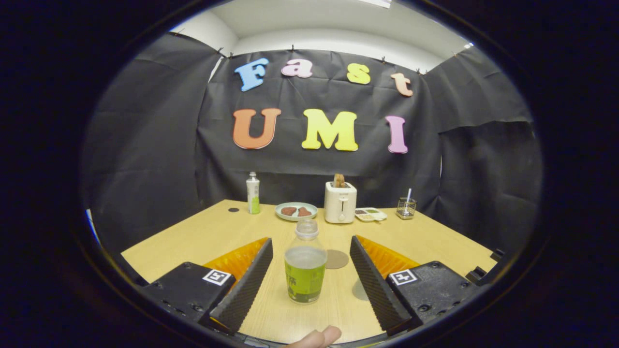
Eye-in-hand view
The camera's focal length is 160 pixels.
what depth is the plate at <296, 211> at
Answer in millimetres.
around 736 mm
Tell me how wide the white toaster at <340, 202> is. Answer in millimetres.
around 127 mm
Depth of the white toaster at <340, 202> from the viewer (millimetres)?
around 610 mm
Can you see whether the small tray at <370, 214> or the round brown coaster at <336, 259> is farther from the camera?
the small tray
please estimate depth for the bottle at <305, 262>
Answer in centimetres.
around 16.4 cm
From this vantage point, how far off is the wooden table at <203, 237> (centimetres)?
around 35.5 cm
